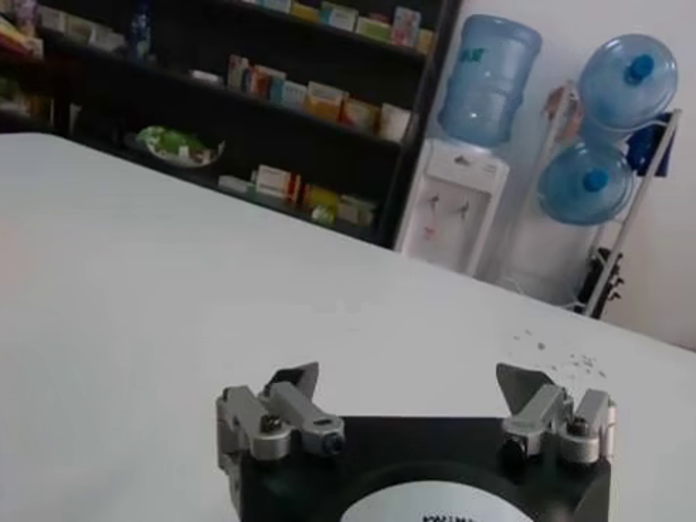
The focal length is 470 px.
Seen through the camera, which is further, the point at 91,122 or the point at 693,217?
the point at 91,122

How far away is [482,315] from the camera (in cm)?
58.1

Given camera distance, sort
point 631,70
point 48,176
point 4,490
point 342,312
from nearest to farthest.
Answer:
point 4,490 < point 342,312 < point 48,176 < point 631,70

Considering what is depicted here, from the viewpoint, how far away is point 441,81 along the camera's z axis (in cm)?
169.7

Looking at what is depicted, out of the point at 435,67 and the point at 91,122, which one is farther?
the point at 91,122

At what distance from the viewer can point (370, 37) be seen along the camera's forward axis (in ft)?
5.50

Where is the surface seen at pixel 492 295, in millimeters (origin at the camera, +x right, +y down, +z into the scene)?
(205, 49, 649)

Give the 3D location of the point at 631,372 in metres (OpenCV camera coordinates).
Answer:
(0.339, 0.133, 0.531)

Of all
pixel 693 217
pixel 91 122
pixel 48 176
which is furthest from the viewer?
pixel 91 122

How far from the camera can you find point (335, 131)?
1943 millimetres

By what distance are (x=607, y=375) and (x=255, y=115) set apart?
1821mm

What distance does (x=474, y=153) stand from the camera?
1532mm

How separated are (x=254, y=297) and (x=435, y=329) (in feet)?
0.65

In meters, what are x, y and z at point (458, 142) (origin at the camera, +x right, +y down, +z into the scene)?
(0.382, -0.406, 1.591)

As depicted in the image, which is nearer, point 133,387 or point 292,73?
point 133,387

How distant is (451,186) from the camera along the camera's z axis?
1.55 metres

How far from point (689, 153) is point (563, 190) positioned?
62.4 cm

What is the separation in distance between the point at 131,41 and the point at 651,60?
185.2 cm

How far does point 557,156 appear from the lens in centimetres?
149.8

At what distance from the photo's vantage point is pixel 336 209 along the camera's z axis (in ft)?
6.37

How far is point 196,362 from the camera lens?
377 mm

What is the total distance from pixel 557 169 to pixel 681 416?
3.796 ft

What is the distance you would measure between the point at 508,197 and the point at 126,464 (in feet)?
5.77
